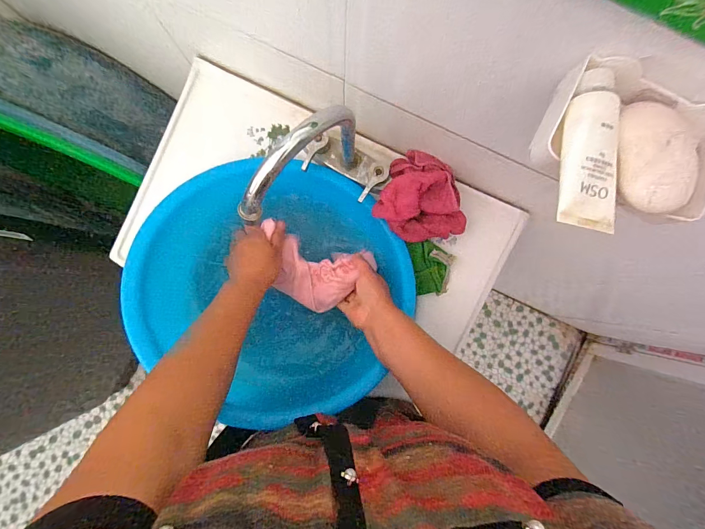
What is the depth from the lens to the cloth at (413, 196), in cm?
48.2
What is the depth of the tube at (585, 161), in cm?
24.1
